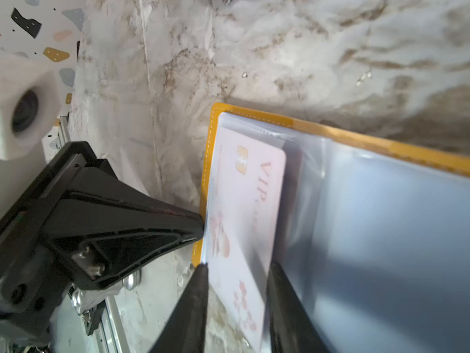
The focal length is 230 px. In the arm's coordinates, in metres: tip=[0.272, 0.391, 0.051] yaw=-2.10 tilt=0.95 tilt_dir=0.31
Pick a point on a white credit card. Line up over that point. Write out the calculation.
White credit card: pixel (245, 196)
Going straight down, the gripper lands at: (257, 266)
Gap right in the image ~ -0.006 m
Gap up in the image ~ 0.029 m
Image right, in the arm's axes = (cos(yaw), sin(yaw)) = (cos(-2.10), sin(-2.10)) = (-0.505, -0.863)
Image up, in the arm's axes = (-sin(yaw), cos(yaw)) = (0.863, -0.505)
Move = gap right * image right + gap up * image up = -0.006 * (-0.505, -0.863) + 0.029 * (0.863, -0.505) = (0.028, -0.009) m
New position = tip + move = (0.272, 0.391) + (0.028, -0.009) = (0.300, 0.382) m
Length of the move = sqrt(0.028**2 + (-0.009)**2) = 0.029 m
Lined up to begin with (within 0.02 m)? 0.029 >= 0.02, so no
